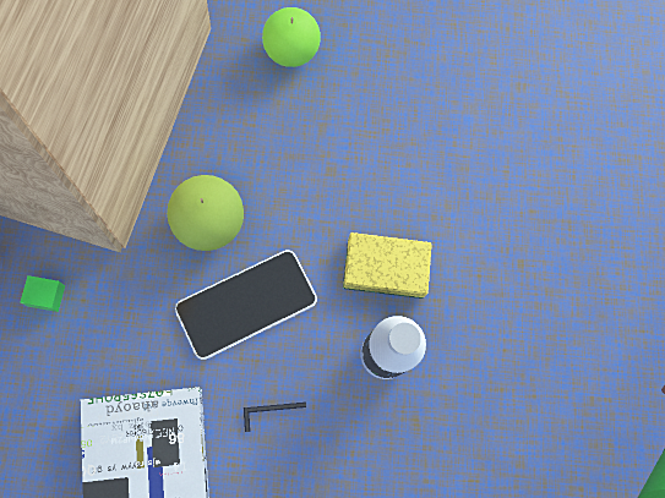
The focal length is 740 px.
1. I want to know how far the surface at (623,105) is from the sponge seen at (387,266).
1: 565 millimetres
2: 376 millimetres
2
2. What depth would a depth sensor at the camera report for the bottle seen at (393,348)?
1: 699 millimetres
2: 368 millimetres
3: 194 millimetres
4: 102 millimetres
1
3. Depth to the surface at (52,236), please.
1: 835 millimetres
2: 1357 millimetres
1
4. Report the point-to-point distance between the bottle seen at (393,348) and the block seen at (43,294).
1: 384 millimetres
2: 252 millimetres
1
